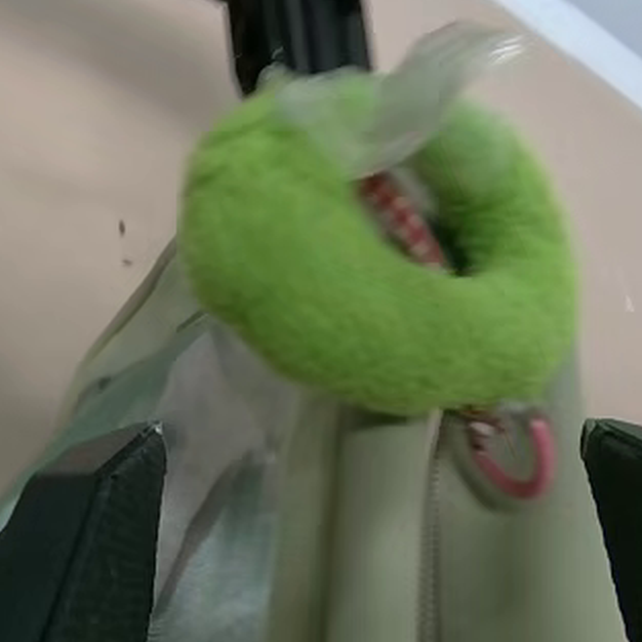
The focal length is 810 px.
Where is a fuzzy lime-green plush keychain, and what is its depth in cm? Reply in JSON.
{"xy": [288, 257], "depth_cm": 10.3}
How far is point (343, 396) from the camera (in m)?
0.108
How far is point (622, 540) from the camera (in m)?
0.094
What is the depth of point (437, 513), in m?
0.114
